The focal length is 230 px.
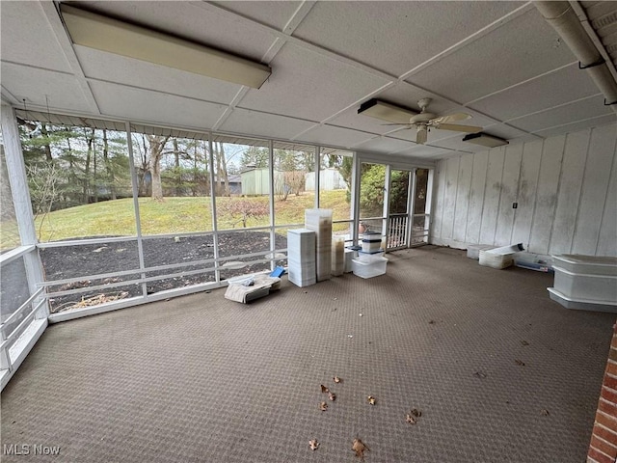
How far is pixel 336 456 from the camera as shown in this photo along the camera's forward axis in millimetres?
1278

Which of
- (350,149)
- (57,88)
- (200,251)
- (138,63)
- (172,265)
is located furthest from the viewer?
(350,149)

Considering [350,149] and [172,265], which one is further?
[350,149]

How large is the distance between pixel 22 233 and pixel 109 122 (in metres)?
1.54

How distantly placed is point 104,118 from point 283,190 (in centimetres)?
256

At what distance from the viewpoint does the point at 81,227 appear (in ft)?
9.46

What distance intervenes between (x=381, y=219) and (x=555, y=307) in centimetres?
329

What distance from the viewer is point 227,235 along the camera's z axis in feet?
13.0

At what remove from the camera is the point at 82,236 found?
2883 mm

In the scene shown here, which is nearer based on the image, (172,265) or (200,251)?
(172,265)

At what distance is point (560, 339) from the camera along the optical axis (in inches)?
89.0

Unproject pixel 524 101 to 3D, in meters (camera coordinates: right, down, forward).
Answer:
(2.32, -1.39, 2.46)

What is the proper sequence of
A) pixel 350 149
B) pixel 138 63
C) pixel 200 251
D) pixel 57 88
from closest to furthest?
pixel 138 63, pixel 57 88, pixel 200 251, pixel 350 149

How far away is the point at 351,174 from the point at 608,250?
4461 millimetres

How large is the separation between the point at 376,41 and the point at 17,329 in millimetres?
3621

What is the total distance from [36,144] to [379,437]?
13.8 feet

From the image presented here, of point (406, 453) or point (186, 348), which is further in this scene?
point (186, 348)

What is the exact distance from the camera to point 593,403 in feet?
5.12

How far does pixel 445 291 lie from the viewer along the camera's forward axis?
3.40 metres

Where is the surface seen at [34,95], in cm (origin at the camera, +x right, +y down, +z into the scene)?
(-252, -125, 211)

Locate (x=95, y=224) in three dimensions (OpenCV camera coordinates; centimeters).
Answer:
(-275, -9, 297)

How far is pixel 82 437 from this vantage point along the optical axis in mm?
1387

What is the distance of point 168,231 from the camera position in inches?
133
